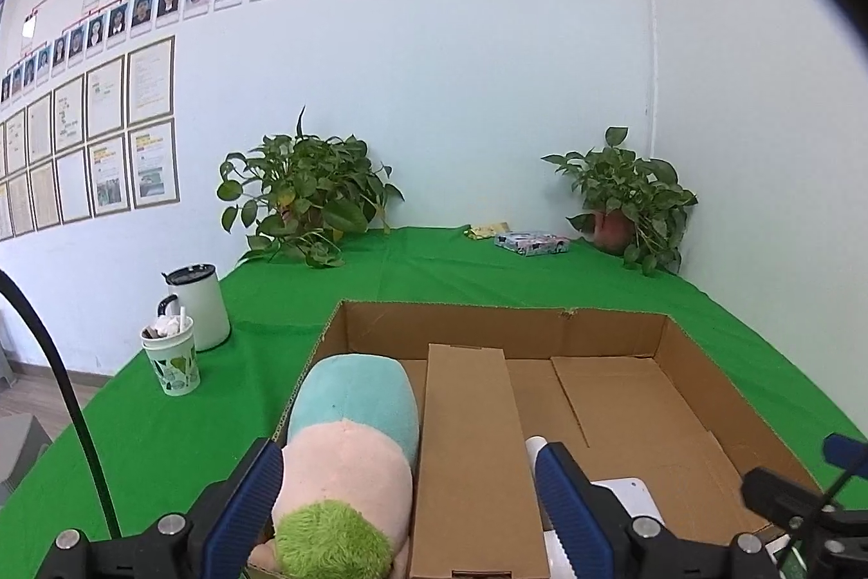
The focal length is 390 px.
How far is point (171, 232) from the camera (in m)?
1.377
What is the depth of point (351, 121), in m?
1.178
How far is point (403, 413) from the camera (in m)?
0.280
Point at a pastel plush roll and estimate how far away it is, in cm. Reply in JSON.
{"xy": [363, 389], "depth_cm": 27.6}
